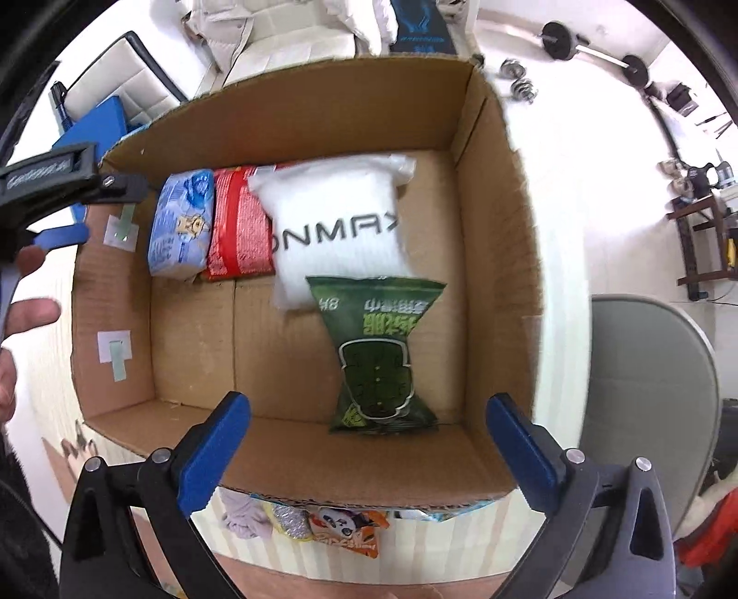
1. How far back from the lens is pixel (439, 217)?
211 millimeters
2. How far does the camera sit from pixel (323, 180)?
179 millimeters
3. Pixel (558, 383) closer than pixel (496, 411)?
no
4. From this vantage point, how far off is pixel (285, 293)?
189 millimeters
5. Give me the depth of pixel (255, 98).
148 millimeters
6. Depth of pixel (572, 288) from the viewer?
214 millimeters
